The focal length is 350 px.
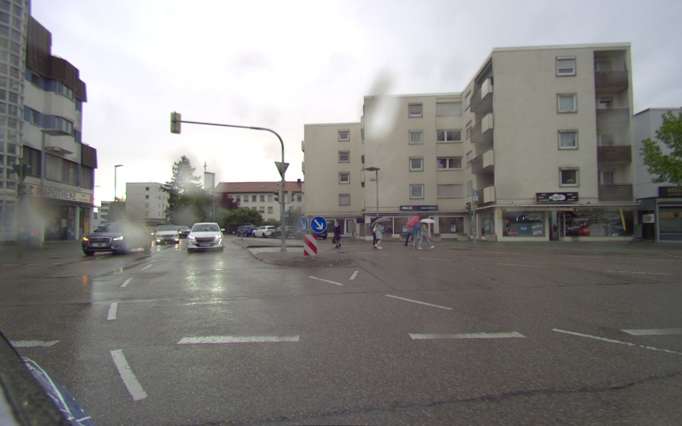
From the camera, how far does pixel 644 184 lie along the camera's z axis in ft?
82.9

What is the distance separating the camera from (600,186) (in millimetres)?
26190

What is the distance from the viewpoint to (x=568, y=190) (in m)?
26.5

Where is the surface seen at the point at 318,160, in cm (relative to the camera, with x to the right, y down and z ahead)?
(-226, -654, 4637)

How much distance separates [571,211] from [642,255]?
19129mm

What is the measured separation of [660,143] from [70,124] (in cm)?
4367

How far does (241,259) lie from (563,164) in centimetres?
2501

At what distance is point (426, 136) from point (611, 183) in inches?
631

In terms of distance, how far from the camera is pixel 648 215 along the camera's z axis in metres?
25.0

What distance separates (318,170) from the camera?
152 ft

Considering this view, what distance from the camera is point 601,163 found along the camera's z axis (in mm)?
27193

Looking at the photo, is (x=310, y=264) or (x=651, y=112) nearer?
(x=310, y=264)

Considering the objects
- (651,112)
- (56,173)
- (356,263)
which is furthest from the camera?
(56,173)

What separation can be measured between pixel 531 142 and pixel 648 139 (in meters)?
7.45

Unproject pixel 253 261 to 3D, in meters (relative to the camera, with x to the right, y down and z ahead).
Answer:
(-2.77, 1.63, 12.00)

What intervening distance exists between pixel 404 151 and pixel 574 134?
14597 mm

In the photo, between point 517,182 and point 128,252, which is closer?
point 128,252

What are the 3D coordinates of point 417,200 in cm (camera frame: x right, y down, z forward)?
(834, -110, 3608)

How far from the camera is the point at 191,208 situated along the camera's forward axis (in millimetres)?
70582

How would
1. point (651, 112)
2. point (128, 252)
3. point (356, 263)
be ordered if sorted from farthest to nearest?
1. point (651, 112)
2. point (128, 252)
3. point (356, 263)

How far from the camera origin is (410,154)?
3626cm

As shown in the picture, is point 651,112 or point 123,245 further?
point 651,112

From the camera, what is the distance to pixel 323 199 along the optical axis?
151ft
